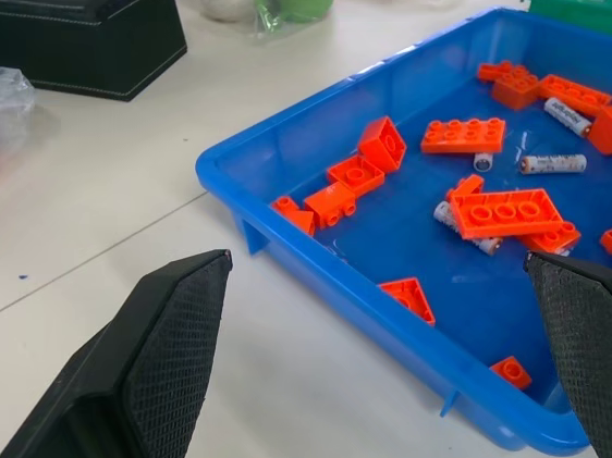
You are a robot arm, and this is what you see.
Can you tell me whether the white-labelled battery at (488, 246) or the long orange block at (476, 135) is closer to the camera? the white-labelled battery
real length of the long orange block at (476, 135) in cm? approximately 5.7cm
